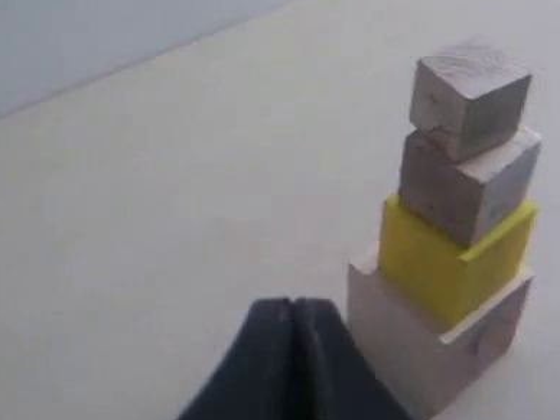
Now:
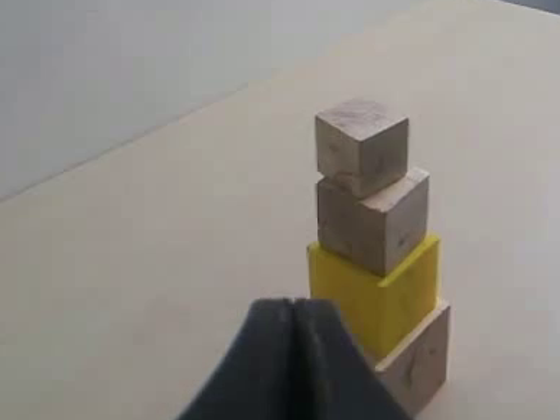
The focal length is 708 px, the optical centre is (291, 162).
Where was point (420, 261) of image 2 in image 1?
[511, 233]
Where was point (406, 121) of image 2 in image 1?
[528, 78]
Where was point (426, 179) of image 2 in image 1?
[537, 144]
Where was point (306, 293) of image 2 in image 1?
[371, 226]
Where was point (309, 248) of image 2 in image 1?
[386, 203]
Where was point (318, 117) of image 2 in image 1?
[421, 63]
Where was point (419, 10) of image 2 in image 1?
out of view
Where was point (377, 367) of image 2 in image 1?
[442, 341]
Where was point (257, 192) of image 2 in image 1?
[330, 103]
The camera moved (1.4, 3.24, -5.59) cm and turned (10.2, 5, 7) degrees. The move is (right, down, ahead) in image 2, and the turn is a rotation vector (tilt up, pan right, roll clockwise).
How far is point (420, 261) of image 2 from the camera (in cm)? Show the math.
Same point in image 1: (511, 233)
Lens distortion: small
With the camera's turn undone = (511, 233) rotated by (-10.2, -5, -7) degrees = (465, 336)
Shift in y = 336 - 261 = 75 px
Pixels from centre = 336 - 162 = 174 px
Depth = (focal length * move down - pixels from centre * move ahead) / shift = (708 * 3.24 - 174 * (-5.59)) / 75 = (2293.92 - (-972.66)) / 75 = 3266.58 / 75 = 43.6 cm
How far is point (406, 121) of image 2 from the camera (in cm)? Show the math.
Same point in image 1: (528, 78)
Lens distortion: small
With the camera's turn undone = (528, 78) rotated by (-10.2, -5, -7) degrees = (455, 181)
Shift in y = 181 - 121 = 60 px
Pixels from centre = 181 - 162 = 19 px
Depth = (focal length * move down - pixels from centre * move ahead) / shift = (708 * 3.24 - 19 * (-5.59)) / 60 = (2293.92 - (-106.21)) / 60 = 2400.13 / 60 = 40.0 cm
